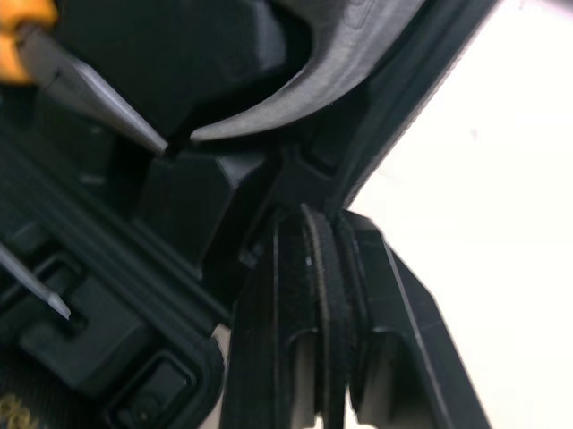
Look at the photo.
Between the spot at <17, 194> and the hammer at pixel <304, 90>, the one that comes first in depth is the hammer at pixel <304, 90>.
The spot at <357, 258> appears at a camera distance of 67 millimetres.
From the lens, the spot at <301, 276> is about 64 millimetres away.
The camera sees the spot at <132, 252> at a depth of 135 millimetres.
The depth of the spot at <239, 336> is 61 millimetres.
